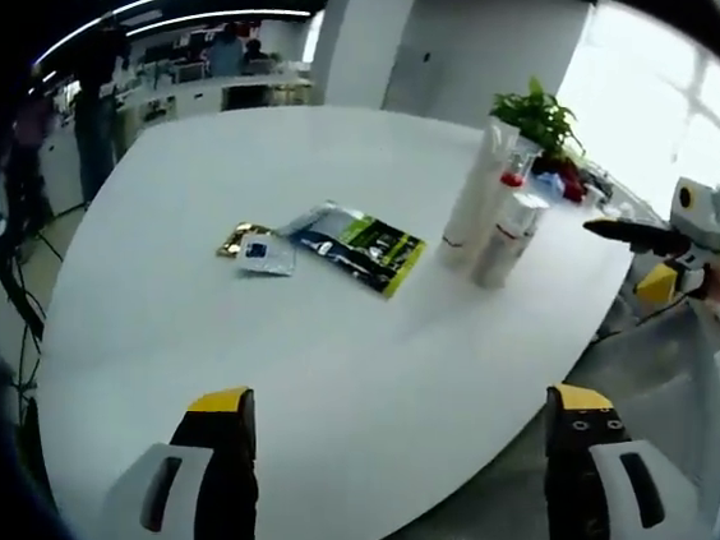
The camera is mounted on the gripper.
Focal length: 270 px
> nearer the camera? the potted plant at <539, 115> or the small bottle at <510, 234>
small bottle
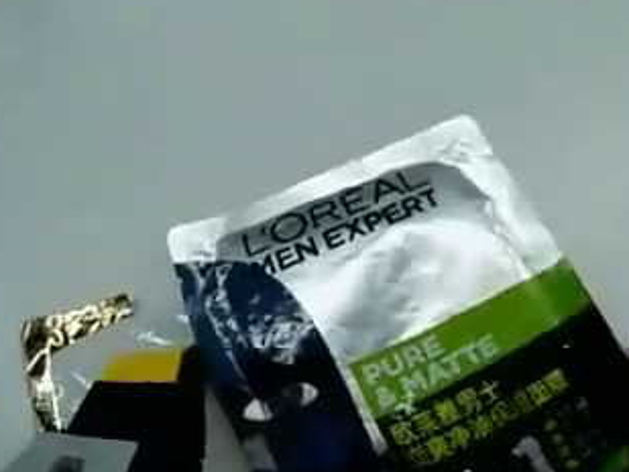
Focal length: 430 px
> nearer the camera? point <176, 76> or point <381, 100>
point <381, 100>
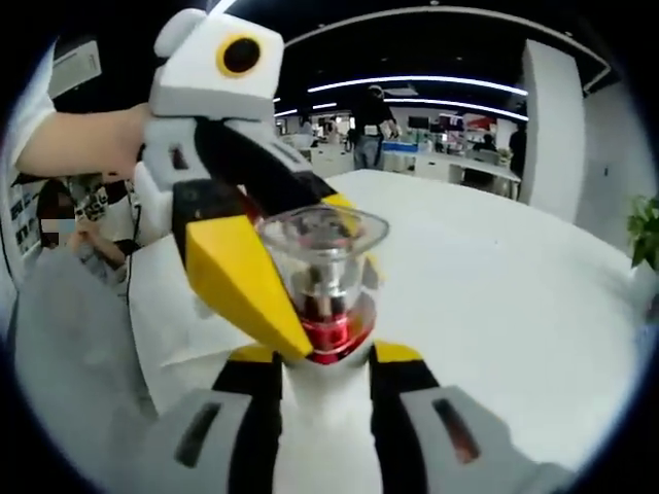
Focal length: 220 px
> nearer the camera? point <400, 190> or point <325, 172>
point <400, 190>
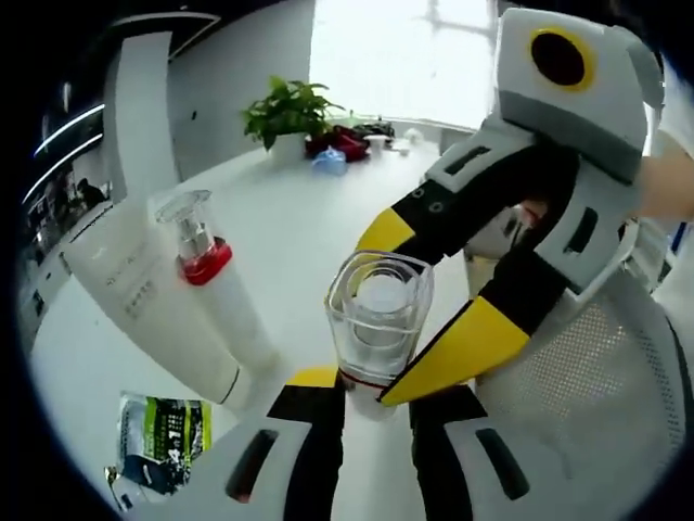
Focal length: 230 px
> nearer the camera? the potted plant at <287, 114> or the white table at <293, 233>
white table
